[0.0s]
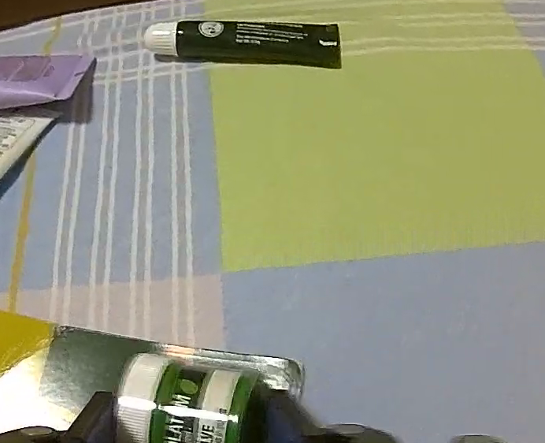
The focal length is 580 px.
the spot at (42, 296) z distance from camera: 19.4 cm
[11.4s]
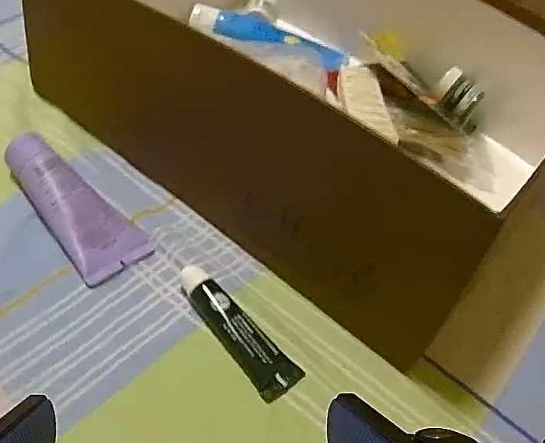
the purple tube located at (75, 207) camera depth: 31.6 cm
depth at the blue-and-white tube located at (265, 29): 48.6 cm
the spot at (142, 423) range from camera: 25.4 cm
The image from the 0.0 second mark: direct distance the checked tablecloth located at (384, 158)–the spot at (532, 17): 12.3 cm
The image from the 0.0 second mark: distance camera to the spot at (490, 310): 18.4 cm
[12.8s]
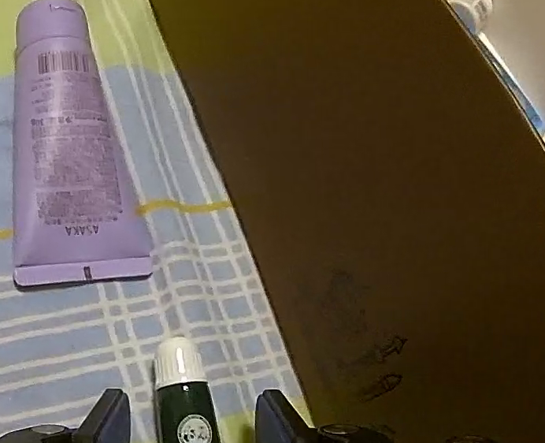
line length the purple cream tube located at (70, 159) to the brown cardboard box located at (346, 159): 8.7 cm
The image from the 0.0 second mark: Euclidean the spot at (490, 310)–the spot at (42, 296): 15.3 cm
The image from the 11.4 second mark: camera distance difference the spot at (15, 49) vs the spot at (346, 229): 18.5 cm
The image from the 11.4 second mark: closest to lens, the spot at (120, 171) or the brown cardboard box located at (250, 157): the brown cardboard box located at (250, 157)
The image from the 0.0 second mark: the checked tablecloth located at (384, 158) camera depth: 21.7 cm
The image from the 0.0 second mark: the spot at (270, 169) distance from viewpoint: 21.7 cm
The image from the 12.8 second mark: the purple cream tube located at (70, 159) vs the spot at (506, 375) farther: the purple cream tube located at (70, 159)
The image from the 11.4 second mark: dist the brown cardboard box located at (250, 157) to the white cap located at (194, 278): 6.8 cm
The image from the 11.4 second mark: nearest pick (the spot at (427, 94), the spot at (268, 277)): the spot at (268, 277)
